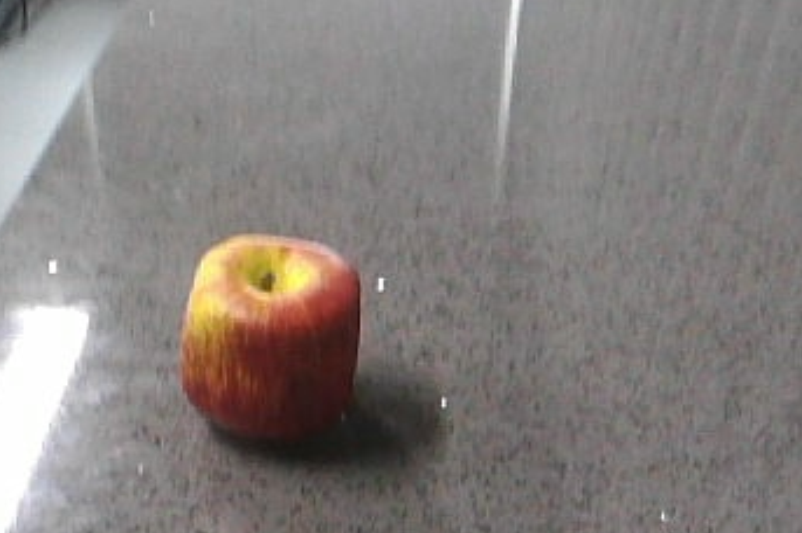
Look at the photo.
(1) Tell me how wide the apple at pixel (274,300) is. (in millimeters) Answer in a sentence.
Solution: The breadth of the apple at pixel (274,300) is about 61 millimetres.
